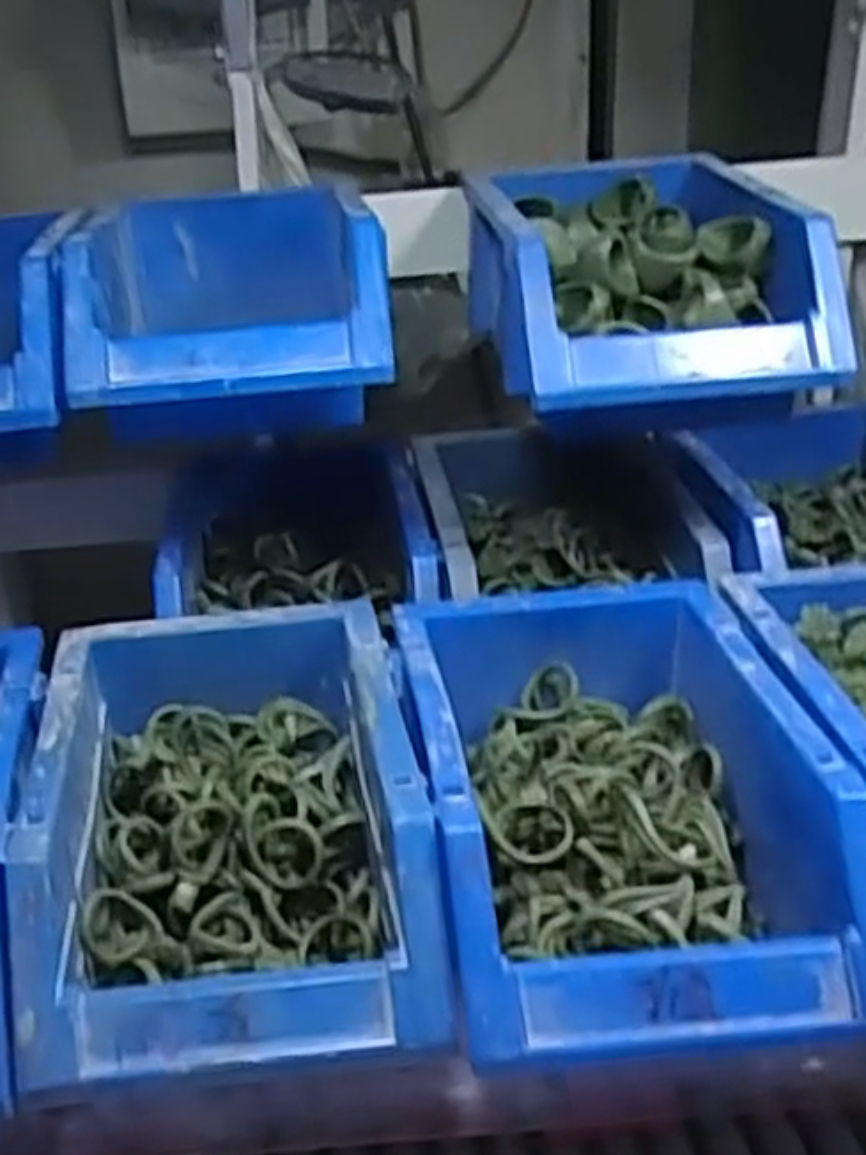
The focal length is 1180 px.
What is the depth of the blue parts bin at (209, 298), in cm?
51.8
